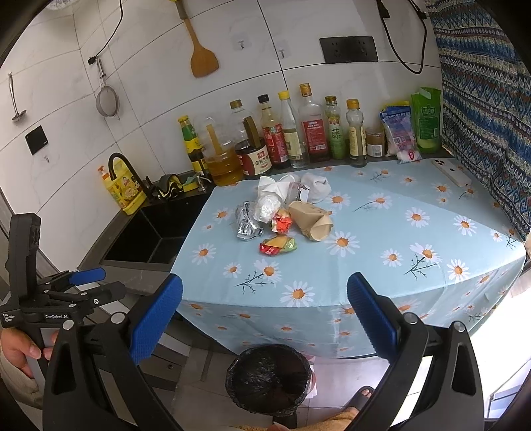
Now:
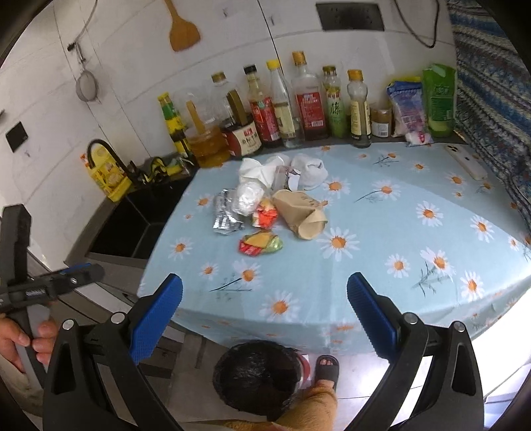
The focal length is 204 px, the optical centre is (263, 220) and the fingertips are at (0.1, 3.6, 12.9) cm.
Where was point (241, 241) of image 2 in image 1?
[261, 244]
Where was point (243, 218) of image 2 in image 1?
[263, 225]
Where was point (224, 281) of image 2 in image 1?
[247, 277]
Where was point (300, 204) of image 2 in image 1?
[311, 211]
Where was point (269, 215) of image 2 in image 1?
[285, 222]
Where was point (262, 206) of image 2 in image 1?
[279, 214]
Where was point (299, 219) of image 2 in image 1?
[310, 224]
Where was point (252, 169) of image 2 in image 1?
[269, 185]
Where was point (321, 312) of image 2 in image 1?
[332, 296]
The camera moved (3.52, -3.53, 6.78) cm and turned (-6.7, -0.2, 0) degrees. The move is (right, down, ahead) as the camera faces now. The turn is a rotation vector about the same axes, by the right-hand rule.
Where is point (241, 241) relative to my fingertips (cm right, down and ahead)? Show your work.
In image 1: (261, 244)
Lens distortion: small
With the camera's turn undone = (261, 244) rotated by (6.7, 0.2, 0) degrees = (262, 220)
Parallax in x = 262 - 241 = 21 px
Pixels from centre = 262 - 263 = -1 px
Depth = (focal length * move right - pixels from centre * move ahead) / parallax = (204 * 3.52 - (-1) * 6.78) / 21 = (718.08 - (-6.78)) / 21 = 724.86 / 21 = 34.5 cm
Right of the camera ~ -3.6 cm
Down from the camera ~ 3.7 cm
From the fingertips = (right, down, depth) - fingertips = (-3.6, 3.7, 34.5) - (0.1, 3.6, 12.9) = (-3.7, 0.1, 21.6) cm
Between the fingers? no
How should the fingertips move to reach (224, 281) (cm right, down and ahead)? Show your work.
In image 1: (247, 277)
Lens distortion: small
With the camera's turn undone = (247, 277) rotated by (6.7, 0.2, 0) degrees = (248, 252)
Parallax in y = 252 - 281 = -29 px
Pixels from centre = 252 - 220 = 32 px
Depth = (focal length * move down - pixels from centre * move ahead) / parallax = (204 * (-3.53) - 32 * 6.78) / (-29) = (-720.12 - 216.96) / (-29) = -937.08 / (-29) = 32.3 cm
Right of the camera ~ -6.5 cm
Down from the camera ~ 10.3 cm
From the fingertips = (right, down, depth) - fingertips = (-6.5, 10.3, 32.3) - (0.1, 3.6, 12.9) = (-6.6, 6.7, 19.4) cm
Between the fingers? no
